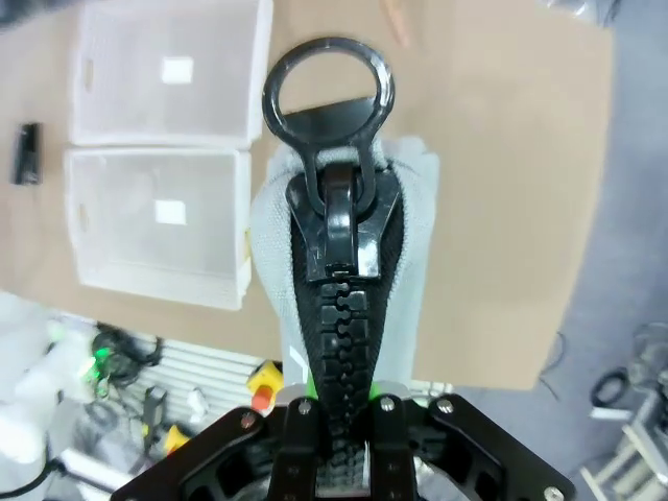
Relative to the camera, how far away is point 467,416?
0.317 feet

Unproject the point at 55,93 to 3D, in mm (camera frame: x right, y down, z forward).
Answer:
(-489, -284, 490)

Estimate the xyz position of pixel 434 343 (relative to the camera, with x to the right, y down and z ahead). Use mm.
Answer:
(153, 136, 563)

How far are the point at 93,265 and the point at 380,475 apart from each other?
0.614 m

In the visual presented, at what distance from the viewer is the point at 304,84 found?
0.459 m

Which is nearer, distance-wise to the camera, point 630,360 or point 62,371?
point 62,371

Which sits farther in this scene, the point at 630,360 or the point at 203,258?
the point at 630,360

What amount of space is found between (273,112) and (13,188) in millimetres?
787

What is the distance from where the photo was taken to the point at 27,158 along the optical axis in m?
0.512

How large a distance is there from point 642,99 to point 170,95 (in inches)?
67.04

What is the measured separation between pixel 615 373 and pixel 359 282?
6.938ft

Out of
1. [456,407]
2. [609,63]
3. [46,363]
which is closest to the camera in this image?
[456,407]

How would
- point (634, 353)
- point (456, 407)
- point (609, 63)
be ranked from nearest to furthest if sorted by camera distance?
point (456, 407) → point (609, 63) → point (634, 353)

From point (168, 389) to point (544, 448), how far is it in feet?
6.428

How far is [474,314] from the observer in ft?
1.771

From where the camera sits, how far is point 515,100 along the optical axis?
0.432 meters

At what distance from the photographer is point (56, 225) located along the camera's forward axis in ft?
1.891

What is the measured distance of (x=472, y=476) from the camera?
0.088m

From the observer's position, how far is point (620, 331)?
1456 millimetres

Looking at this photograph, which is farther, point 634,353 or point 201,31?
point 634,353

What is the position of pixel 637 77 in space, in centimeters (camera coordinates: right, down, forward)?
(125.1, -74.0, 108.4)

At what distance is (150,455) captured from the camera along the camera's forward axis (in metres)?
0.896

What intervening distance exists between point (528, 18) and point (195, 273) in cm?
61.4
